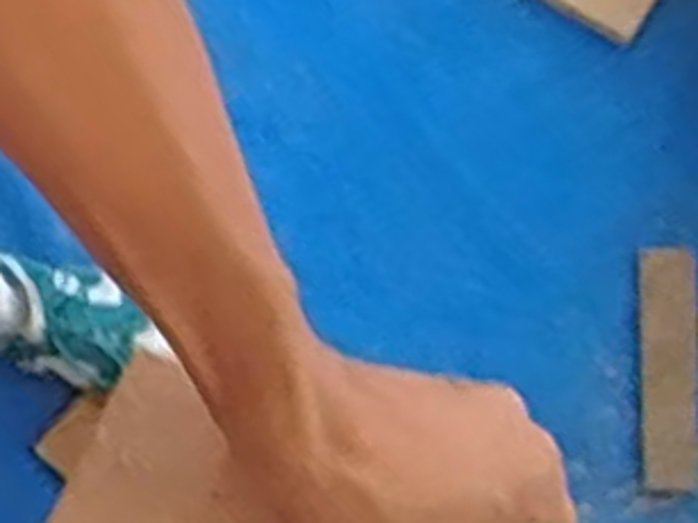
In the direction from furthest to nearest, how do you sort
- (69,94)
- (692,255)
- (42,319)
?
(692,255), (42,319), (69,94)

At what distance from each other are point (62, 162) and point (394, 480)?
0.136 metres

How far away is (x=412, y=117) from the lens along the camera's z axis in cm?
126.8

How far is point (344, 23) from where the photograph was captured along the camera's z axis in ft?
4.283

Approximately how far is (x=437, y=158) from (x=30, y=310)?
410 mm

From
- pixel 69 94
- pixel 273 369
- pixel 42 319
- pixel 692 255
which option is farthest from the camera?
pixel 692 255

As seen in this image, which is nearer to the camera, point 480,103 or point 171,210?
point 171,210

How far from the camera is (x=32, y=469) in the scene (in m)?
1.162

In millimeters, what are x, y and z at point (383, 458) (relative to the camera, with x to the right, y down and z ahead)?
(10, 58, 388)

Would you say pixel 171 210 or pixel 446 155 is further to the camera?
pixel 446 155

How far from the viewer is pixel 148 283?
0.353 meters

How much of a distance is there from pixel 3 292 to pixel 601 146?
56.2cm

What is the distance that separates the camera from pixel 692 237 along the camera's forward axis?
4.023ft

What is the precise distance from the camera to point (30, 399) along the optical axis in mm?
1163

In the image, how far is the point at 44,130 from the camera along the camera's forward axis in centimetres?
32.1

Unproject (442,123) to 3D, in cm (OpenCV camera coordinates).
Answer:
(8.9, -13.1, 126.3)

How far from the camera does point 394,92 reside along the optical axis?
1277 mm

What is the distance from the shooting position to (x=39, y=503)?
115.9 cm

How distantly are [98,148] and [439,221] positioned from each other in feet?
3.083

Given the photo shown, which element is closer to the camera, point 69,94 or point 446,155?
point 69,94

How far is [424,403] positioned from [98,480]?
0.113m

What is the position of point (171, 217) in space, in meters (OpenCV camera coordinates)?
(-0.045, -0.011, 0.339)

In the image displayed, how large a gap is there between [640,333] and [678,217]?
0.116 meters
